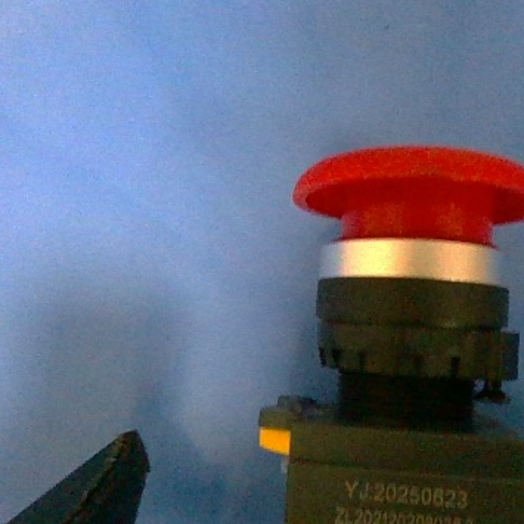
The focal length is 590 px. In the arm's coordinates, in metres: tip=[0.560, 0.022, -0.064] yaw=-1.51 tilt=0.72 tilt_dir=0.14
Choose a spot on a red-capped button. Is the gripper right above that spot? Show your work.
Red-capped button: at (421, 197)
Spot straight below the gripper: (370, 439)
Offset right in the image ≈ 0.006 m
Offset up in the image ≈ 0.032 m
Image right, in the arm's axes = (cos(yaw), sin(yaw)) = (cos(-1.51), sin(-1.51)) = (0.061, -0.998)
Image up, in the arm's axes = (-sin(yaw), cos(yaw)) = (0.998, 0.061)
Move = offset right * image right + offset up * image up = 0.006 * (0.061, -0.998) + 0.032 * (0.998, 0.061) = (0.032, -0.004) m
New position = tip + move = (0.560, 0.022) + (0.032, -0.004) = (0.592, 0.018) m
Distance to move = sqrt(0.032^2 + (-0.004)^2) = 0.032 m
Lined up (within 0.02 m)? 0.032 >= 0.02, so no
